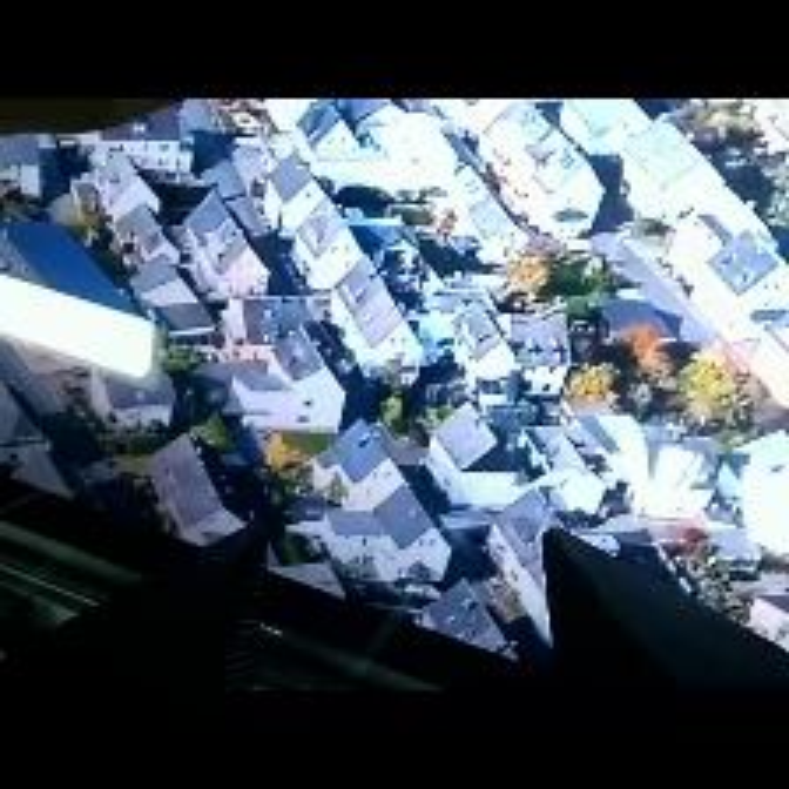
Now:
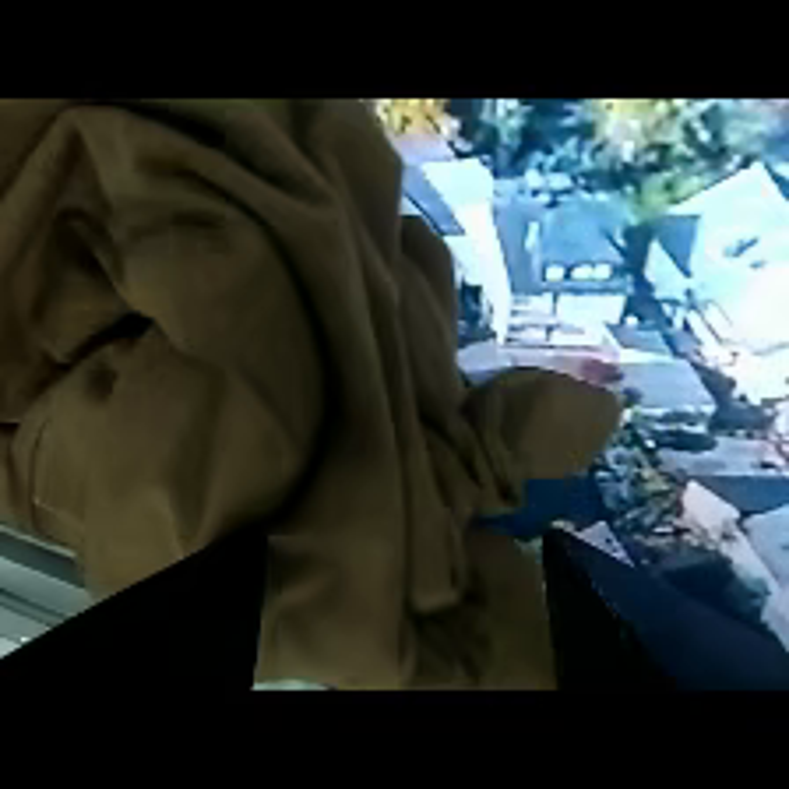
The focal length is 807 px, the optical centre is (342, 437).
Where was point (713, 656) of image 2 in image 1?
on the gripper
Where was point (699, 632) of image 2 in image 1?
on the gripper
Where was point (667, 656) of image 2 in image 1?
on the gripper
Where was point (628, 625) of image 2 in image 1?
on the gripper
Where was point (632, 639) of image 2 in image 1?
on the gripper
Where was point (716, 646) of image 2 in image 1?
on the gripper
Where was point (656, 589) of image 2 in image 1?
on the gripper
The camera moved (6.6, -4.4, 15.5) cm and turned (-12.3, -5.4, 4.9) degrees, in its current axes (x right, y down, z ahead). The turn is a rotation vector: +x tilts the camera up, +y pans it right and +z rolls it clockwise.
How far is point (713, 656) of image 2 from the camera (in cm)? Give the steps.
Same point in image 1: it moves with the camera, so can't triangulate
Estimated depth: about 11.5 cm
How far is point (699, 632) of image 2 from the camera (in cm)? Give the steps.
Same point in image 1: it moves with the camera, so can't triangulate
Estimated depth: about 12.5 cm
